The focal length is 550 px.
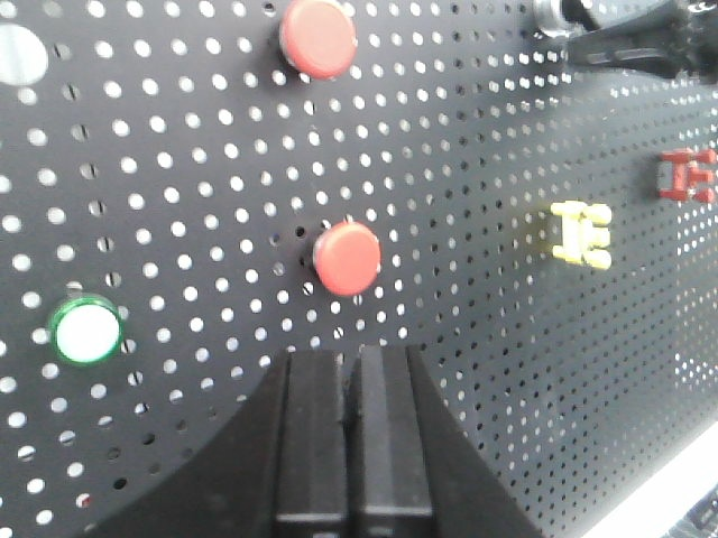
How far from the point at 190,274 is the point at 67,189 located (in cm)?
6.4

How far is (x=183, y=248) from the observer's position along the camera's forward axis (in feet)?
0.852

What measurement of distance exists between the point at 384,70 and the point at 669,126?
0.326 metres

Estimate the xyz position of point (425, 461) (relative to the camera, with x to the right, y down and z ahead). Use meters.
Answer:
(0.011, 0.030, 0.077)

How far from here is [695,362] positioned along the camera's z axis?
59.2 cm

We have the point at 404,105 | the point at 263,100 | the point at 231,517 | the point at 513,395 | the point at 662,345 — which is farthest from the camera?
the point at 662,345

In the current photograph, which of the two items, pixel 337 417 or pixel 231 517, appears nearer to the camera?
pixel 231 517

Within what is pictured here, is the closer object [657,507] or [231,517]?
[231,517]

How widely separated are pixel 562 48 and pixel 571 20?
0.023 metres

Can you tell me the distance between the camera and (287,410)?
0.088 metres

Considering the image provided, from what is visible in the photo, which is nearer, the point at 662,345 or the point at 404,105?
the point at 404,105

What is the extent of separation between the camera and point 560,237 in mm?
426

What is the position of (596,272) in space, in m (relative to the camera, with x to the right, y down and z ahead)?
(0.205, 0.024, 0.461)

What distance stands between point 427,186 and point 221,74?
5.63 inches

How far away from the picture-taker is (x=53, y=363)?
0.236 m

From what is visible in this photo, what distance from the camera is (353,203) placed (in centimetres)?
31.1

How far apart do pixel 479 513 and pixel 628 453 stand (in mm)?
558

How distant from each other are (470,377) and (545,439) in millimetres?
118

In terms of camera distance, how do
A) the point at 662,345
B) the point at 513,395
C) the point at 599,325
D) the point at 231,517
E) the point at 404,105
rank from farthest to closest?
the point at 662,345
the point at 599,325
the point at 513,395
the point at 404,105
the point at 231,517

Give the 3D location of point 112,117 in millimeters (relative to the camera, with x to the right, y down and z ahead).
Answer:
(-101, -55, 237)

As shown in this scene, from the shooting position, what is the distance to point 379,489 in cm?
7.3

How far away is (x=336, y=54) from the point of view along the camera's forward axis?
0.871ft

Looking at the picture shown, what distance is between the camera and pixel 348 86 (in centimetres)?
30.0
